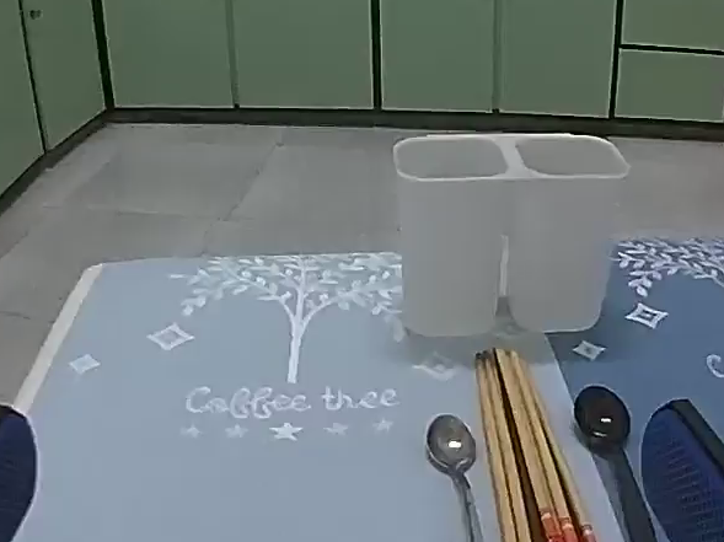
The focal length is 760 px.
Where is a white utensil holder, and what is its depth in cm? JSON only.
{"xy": [532, 202], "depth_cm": 46.2}
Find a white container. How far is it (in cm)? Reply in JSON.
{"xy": [457, 191], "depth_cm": 45.6}
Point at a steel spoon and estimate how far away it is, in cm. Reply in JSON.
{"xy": [450, 445], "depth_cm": 40.4}
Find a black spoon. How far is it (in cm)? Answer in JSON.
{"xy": [600, 412], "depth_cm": 41.1}
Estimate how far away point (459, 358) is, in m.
0.488
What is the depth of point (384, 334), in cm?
51.6
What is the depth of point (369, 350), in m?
0.501
